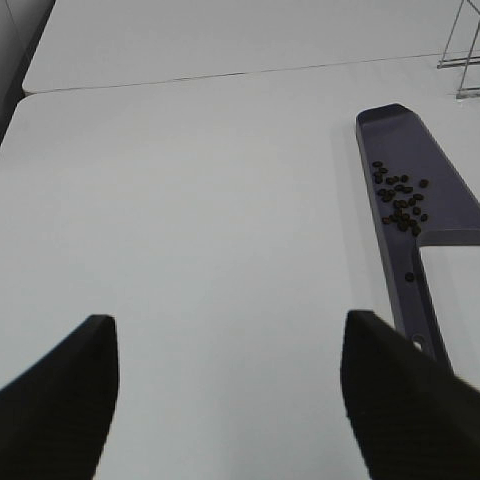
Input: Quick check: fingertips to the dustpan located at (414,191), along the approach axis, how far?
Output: Estimated 340 millimetres.
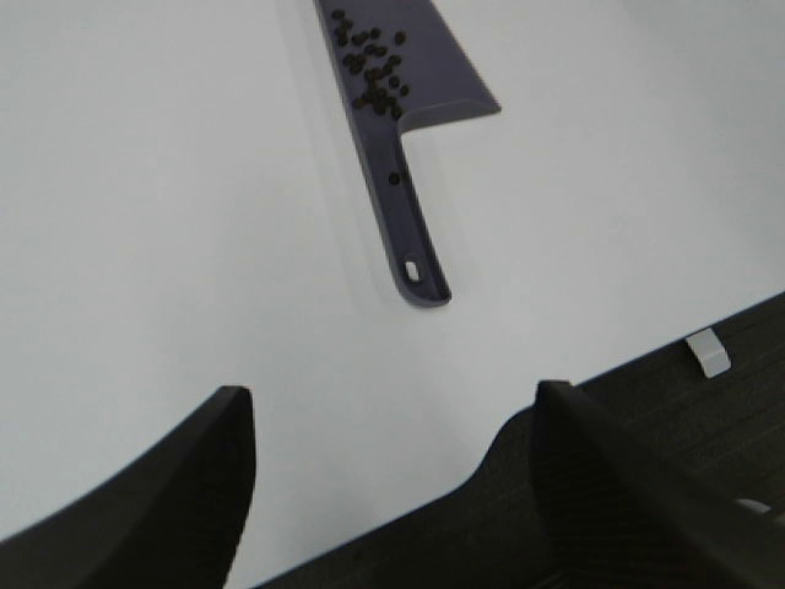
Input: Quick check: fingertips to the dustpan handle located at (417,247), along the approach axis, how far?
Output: Estimated 248 millimetres.
